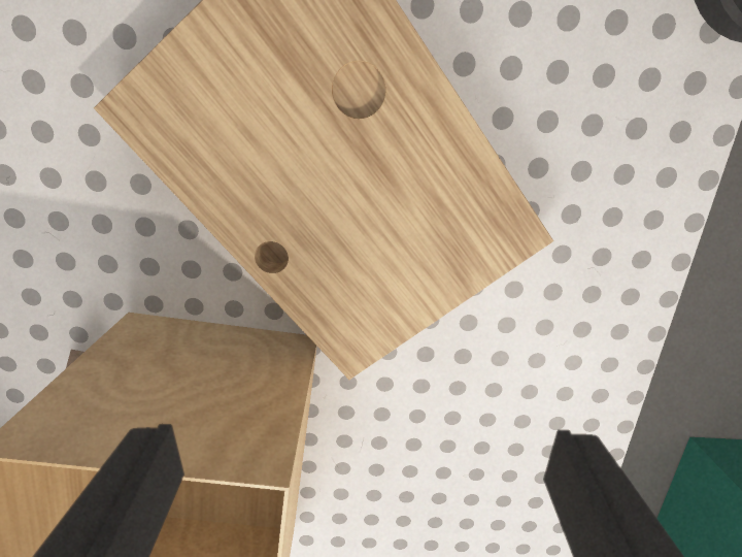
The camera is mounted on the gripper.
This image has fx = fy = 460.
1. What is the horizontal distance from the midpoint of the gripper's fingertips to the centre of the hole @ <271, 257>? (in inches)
2.2
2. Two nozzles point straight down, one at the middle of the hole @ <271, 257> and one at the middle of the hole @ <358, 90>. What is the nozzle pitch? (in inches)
3.9
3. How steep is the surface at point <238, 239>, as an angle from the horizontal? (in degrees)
0
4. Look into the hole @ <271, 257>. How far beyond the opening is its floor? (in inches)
0.7
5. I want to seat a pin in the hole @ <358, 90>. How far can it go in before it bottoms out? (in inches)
0.3
